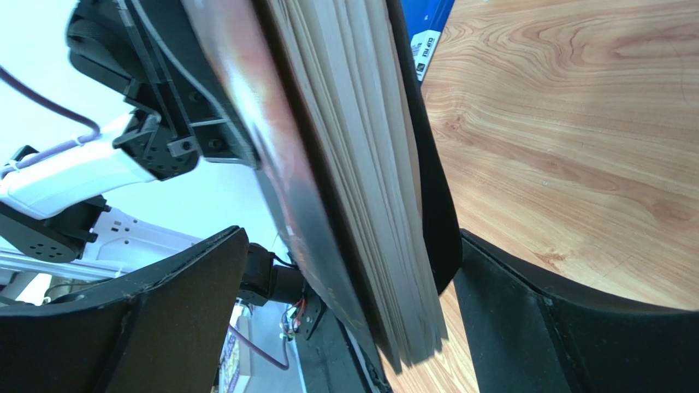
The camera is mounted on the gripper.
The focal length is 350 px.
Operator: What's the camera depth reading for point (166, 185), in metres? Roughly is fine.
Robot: 0.81
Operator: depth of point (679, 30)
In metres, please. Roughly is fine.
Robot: 0.22
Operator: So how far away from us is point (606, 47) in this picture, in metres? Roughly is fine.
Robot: 0.26
